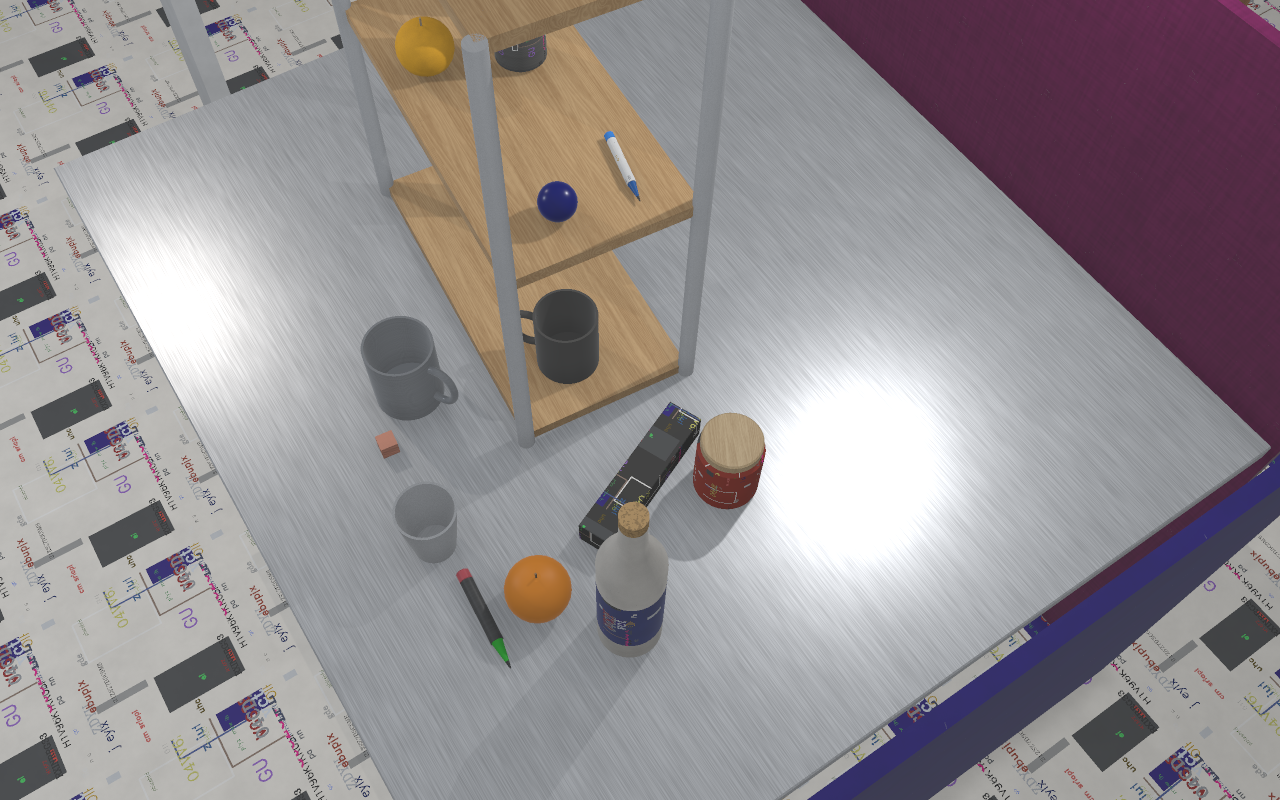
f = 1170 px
the cup located at column 427, row 519 observed depth (m): 1.41
the jar located at column 729, row 460 observed depth (m): 1.35
the box located at column 642, row 472 observed depth (m): 1.42
the marker located at column 482, row 613 observed depth (m): 1.35
the surface at column 549, row 131 observed depth (m): 1.30
the surface at column 1165, row 632 observed depth (m): 2.19
sensor-to-surface at column 584, row 527 distance (m): 1.38
the surface at column 757, row 752 camera distance (m): 1.29
